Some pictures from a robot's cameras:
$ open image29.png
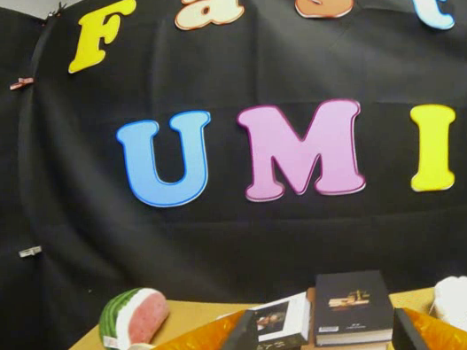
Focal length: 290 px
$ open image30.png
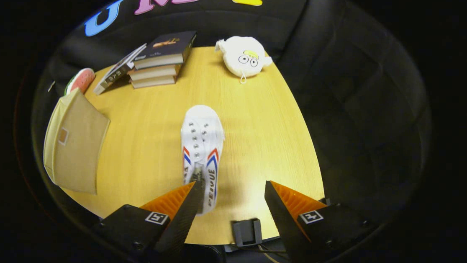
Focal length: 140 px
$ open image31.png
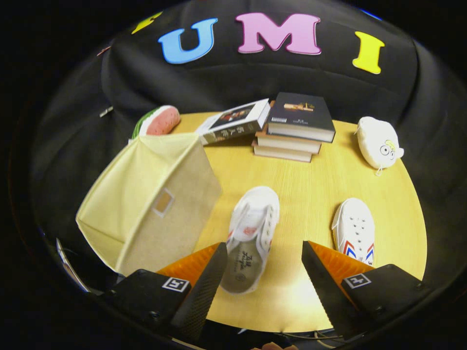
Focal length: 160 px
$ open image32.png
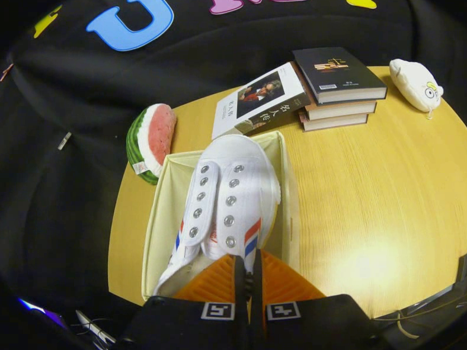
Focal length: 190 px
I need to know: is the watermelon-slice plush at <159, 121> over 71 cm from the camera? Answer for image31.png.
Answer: No.
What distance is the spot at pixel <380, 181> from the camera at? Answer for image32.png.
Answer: 31.3 cm.
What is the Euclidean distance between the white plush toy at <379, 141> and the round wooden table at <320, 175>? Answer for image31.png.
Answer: 22.2 cm.
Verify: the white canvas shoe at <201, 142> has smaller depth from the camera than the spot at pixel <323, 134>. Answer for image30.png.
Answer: Yes.
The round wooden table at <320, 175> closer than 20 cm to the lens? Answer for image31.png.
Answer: No.
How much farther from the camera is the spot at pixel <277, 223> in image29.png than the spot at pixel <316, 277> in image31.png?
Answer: 78.5 cm.
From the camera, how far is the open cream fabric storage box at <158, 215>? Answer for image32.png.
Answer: 27.5 cm.
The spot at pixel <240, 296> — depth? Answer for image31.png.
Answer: 21.6 cm.
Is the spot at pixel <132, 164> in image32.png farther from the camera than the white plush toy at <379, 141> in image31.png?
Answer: Yes.
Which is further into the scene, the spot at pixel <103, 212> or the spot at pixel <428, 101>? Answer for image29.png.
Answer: The spot at pixel <103, 212>.
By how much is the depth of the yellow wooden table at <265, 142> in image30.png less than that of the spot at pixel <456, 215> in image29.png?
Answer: 43.4 cm.
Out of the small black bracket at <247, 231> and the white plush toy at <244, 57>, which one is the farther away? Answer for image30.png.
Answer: The white plush toy.
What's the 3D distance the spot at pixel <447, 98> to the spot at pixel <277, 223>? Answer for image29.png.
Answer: 73.0 cm.
